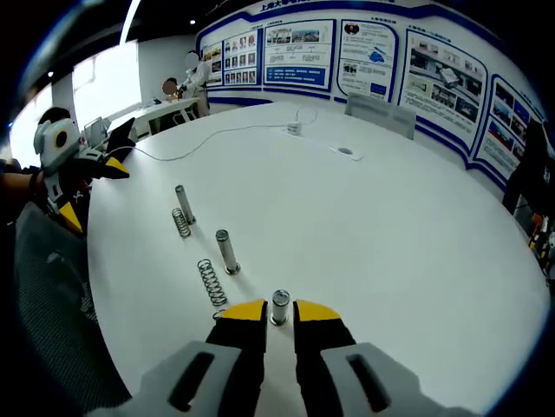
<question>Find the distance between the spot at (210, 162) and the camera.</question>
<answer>366 mm</answer>
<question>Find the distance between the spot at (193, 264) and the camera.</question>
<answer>187 mm</answer>
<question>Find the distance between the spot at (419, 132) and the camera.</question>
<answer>1397 mm</answer>
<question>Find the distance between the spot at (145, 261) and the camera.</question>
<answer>180 mm</answer>
